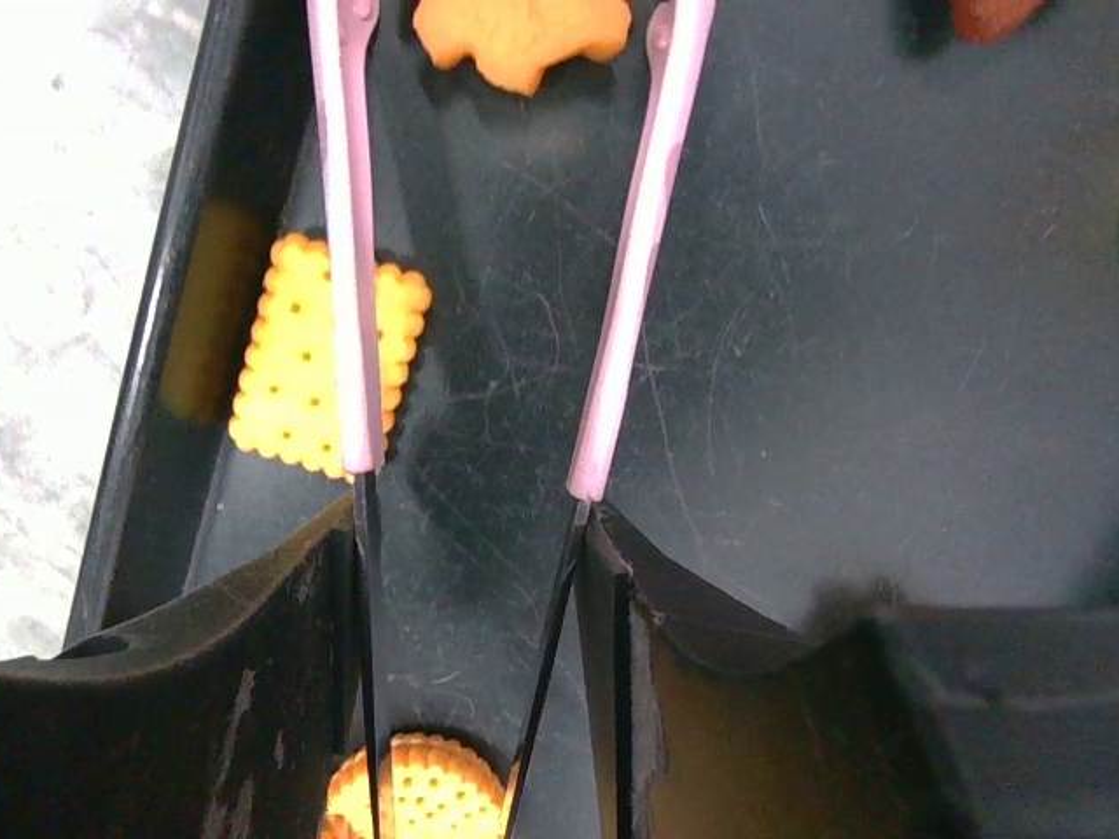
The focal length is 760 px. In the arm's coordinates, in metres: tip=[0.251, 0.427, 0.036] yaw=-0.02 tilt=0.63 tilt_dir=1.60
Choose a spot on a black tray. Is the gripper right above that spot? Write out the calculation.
Black tray: at (932, 406)
Going straight down, the gripper lands at: (485, 476)
Error right in the image: about 0.098 m
Error up in the image: about 0.016 m
Image right, in the arm's axes = (cos(yaw), sin(yaw)) = (cos(-0.02), sin(-0.02)) = (1.000, -0.020)
Image up, in the arm's axes = (-sin(yaw), cos(yaw)) = (0.020, 1.000)
Move = error right * image right + error up * image up = 0.098 * (1.000, -0.020) + 0.016 * (0.020, 1.000) = (0.098, 0.014) m
Target = tip + move = (0.251, 0.427) + (0.098, 0.014) = (0.349, 0.441) m
Length of the move = sqrt(0.098^2 + 0.014^2) = 0.099 m
Lined up (within 0.02 m)? 0.099 >= 0.02, so no
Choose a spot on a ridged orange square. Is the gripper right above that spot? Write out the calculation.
Ridged orange square: at (284, 409)
Going straight down, the gripper lands at: (485, 476)
Error right in the image: about -0.040 m
Error up in the image: about 0.017 m
Image right, in the arm's axes = (cos(yaw), sin(yaw)) = (cos(-0.02), sin(-0.02)) = (1.000, -0.020)
Image up, in the arm's axes = (-sin(yaw), cos(yaw)) = (0.020, 1.000)
Move = error right * image right + error up * image up = -0.040 * (1.000, -0.020) + 0.017 * (0.020, 1.000) = (-0.040, 0.018) m
Target = tip + move = (0.251, 0.427) + (-0.040, 0.018) = (0.211, 0.445) m
Length of the move = sqrt((-0.040)^2 + 0.018^2) = 0.044 m
Lined up (within 0.02 m)? 0.044 >= 0.02, so no
